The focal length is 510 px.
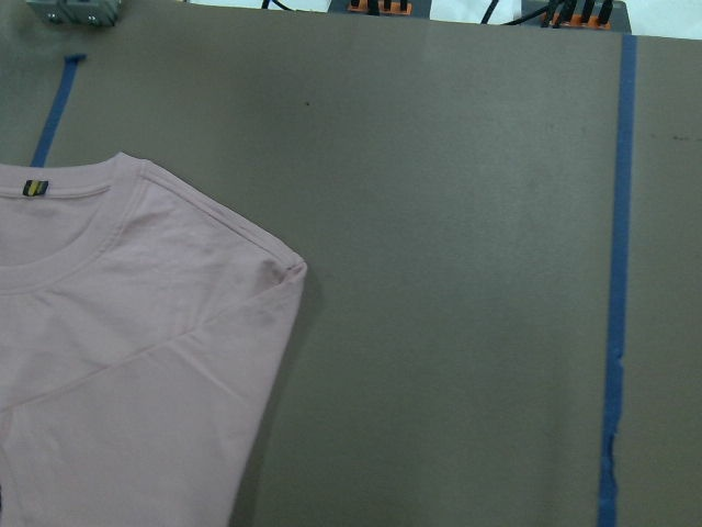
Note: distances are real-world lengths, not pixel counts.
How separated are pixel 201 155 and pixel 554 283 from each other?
25.0cm

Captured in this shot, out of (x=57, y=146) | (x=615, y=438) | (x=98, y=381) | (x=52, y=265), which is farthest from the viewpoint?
(x=57, y=146)

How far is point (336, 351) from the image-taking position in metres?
0.311

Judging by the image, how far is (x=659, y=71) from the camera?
344 mm

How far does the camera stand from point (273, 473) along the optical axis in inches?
11.57

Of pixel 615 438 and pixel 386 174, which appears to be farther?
pixel 386 174

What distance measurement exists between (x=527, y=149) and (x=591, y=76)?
0.073 m

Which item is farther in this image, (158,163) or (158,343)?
(158,163)

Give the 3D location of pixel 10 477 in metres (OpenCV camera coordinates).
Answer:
(-0.207, 0.130, 0.305)

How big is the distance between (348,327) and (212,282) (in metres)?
0.093

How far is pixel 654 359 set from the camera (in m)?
0.294

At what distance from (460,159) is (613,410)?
0.584 feet

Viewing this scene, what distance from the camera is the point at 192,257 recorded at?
0.335 metres

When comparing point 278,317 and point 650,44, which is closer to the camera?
point 278,317

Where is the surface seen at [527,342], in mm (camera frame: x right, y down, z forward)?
(104, 48, 303)

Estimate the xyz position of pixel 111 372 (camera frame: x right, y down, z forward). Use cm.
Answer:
(-15.1, 6.9, 31.7)

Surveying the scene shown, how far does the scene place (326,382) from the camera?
306mm

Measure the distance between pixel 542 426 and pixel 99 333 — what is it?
0.910 ft

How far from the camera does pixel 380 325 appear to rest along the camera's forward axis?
0.313 meters

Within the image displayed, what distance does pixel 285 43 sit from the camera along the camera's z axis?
1.232ft

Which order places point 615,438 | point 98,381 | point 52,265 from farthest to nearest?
1. point 52,265
2. point 98,381
3. point 615,438

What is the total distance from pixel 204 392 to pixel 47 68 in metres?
0.280

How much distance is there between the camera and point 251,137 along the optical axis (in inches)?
14.03
